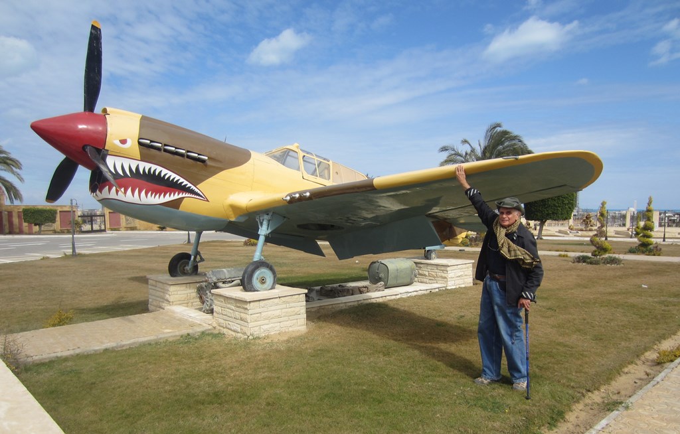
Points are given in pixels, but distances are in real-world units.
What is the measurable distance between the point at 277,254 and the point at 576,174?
21.6 m

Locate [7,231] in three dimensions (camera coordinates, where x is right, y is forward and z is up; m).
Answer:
(-44.37, 53.75, -1.99)

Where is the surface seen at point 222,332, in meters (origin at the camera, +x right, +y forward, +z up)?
(-2.02, 6.95, -2.00)

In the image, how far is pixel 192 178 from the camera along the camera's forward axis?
7.07 m

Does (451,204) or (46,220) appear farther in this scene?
(46,220)

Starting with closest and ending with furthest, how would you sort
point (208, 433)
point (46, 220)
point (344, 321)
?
point (208, 433) < point (344, 321) < point (46, 220)

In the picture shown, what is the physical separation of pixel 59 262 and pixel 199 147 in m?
17.4

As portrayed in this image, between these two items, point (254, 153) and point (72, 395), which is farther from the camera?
point (254, 153)

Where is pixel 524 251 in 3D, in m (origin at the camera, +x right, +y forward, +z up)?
(1.94, 4.22, -0.37)

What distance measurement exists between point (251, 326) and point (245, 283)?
731 mm

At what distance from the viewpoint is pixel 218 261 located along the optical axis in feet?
68.0

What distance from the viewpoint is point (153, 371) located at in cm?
518

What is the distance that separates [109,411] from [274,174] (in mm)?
5012

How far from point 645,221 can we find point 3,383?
2745cm

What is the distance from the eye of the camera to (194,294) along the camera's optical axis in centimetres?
881

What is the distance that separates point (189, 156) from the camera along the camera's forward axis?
6996 millimetres

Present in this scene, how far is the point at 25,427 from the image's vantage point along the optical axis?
298cm

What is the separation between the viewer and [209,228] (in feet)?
25.3

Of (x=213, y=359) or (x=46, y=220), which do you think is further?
(x=46, y=220)

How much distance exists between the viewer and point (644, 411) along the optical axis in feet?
12.9

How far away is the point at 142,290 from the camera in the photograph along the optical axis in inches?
474

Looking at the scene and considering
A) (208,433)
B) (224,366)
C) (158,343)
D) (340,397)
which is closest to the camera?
(208,433)

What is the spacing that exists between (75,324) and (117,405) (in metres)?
4.35
